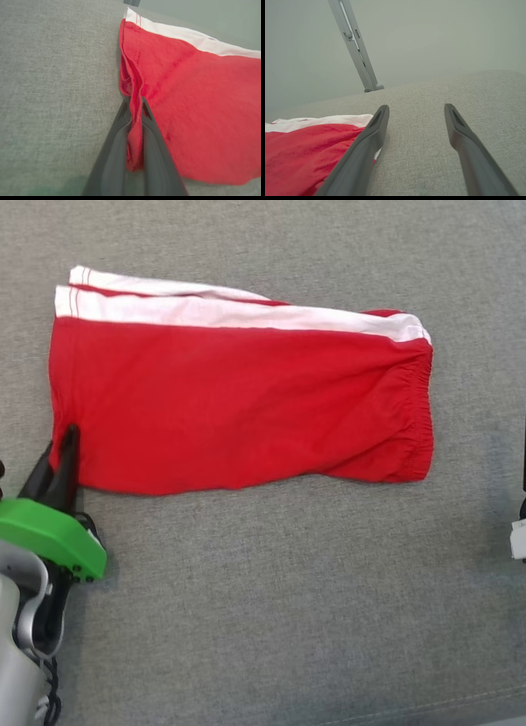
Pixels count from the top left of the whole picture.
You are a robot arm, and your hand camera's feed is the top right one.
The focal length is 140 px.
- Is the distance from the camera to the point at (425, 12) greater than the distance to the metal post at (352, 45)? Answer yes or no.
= No.
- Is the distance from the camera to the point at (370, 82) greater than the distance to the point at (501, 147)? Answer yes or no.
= Yes.
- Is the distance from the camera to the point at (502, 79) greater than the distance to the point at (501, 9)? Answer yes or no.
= No.
